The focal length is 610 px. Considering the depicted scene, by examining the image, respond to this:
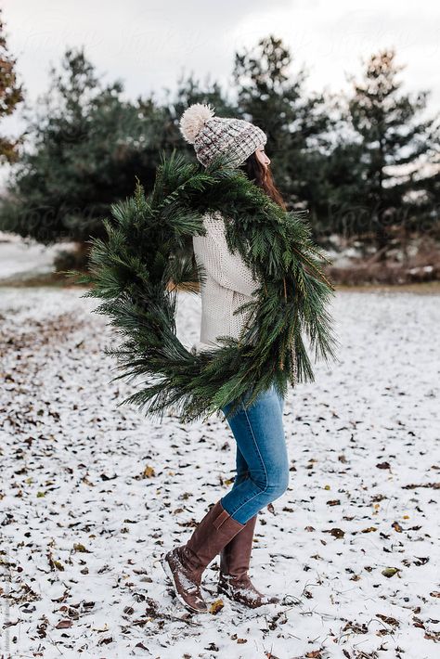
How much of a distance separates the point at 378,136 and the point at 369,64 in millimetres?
2305

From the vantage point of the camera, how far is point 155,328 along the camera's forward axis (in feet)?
8.95

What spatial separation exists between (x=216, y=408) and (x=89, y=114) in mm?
19469

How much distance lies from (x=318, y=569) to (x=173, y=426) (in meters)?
2.72

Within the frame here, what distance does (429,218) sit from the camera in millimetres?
20344

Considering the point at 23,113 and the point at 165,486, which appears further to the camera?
the point at 23,113

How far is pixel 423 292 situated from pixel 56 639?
16.4 metres

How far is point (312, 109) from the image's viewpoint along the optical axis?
63.2ft

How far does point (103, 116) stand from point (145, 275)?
17170mm

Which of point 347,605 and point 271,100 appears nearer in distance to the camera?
point 347,605

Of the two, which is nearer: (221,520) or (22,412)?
(221,520)

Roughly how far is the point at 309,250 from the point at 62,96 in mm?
21233

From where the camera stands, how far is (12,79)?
935 centimetres

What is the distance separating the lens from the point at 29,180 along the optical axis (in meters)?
19.7

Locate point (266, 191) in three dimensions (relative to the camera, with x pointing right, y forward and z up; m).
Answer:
(0.21, 2.70, 0.61)

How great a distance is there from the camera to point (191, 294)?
2947mm

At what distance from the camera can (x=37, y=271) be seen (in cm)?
2264

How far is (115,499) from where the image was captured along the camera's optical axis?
424cm

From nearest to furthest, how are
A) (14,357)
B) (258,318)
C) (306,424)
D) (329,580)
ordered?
1. (258,318)
2. (329,580)
3. (306,424)
4. (14,357)

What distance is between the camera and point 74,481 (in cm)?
456

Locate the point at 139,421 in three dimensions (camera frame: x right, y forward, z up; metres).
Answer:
(-0.78, 5.99, -0.90)

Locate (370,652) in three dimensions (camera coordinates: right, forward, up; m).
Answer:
(0.64, 2.59, -1.36)

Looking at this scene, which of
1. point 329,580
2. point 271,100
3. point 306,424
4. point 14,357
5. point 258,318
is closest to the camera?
point 258,318
